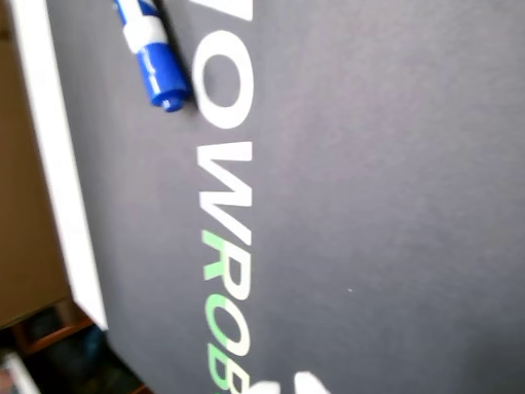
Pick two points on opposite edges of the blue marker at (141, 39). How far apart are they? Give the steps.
Actual size ≈ 1.7 cm
Endpoints: (129, 45), (165, 30)
Apparent size = sqrt((165 - 129)^2 + (45 - 30)^2) = 39 px
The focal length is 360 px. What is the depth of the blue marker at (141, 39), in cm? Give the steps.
Distance from the camera = focal length * actual size / apparent size = 360 * 1.7 / 39 = 15.7 cm
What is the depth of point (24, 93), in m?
0.397
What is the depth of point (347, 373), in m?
0.154
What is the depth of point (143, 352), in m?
0.320
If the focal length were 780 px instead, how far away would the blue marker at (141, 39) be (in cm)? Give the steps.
Distance from the camera = focal length * actual size / apparent size = 780 * 1.7 / 39 = 34.0 cm
